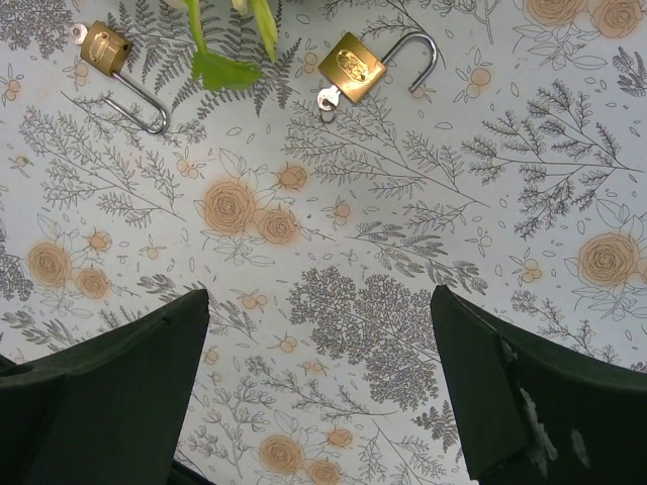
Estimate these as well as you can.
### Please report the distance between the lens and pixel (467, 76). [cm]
26.7 centimeters

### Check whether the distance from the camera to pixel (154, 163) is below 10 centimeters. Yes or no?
No

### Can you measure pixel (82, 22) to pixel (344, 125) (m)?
0.211 meters

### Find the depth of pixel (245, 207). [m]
0.306 meters

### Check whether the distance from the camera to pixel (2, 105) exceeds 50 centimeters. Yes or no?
No

